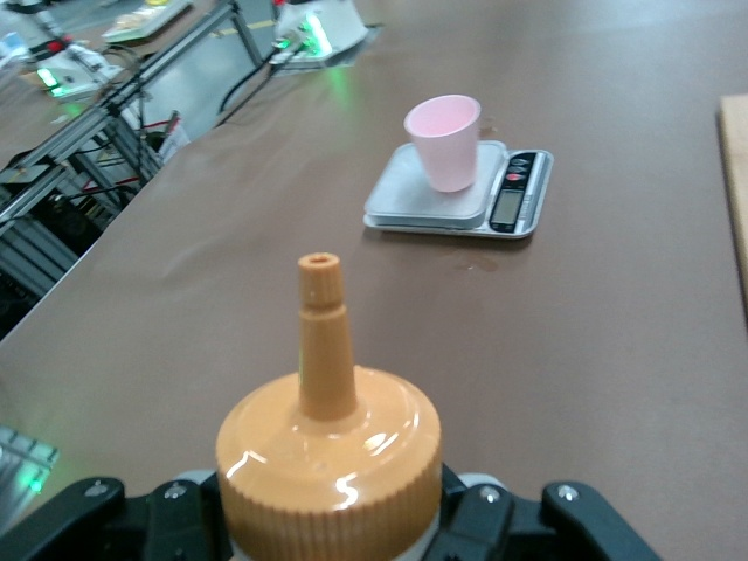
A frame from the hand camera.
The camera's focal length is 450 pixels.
depth from camera for the pink cup @ (442, 123)
=> 51.1 cm
Give me the width of the pink cup @ (442, 123), please.
=> 6.6 cm
How much does the pink cup @ (442, 123) measure along its longest side?
=> 10.2 cm
Not the pixel distance, the real one: how far is the small kitchen scale @ (503, 205) from the pink cup @ (442, 123)?
=> 11.5 cm
